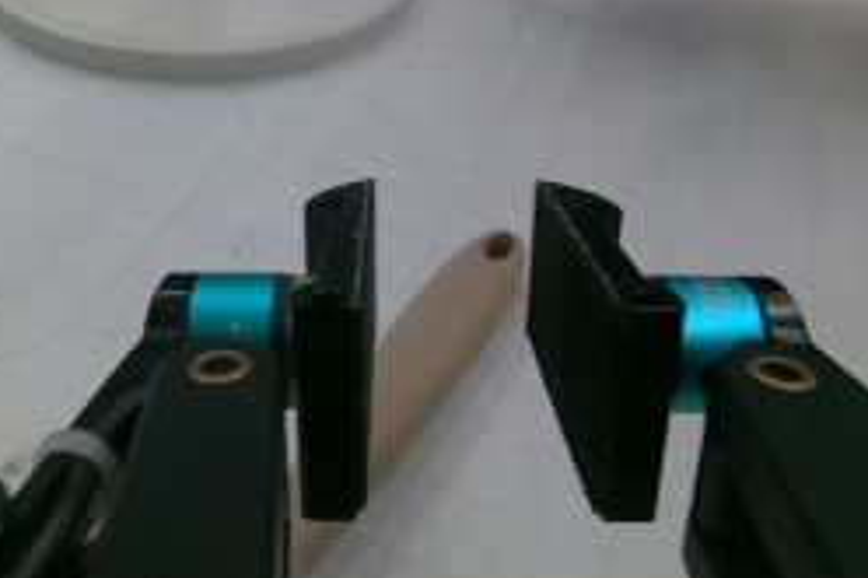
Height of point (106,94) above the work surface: 0.0 in.
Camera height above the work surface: 6.9 in.
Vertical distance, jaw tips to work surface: 3.7 in.
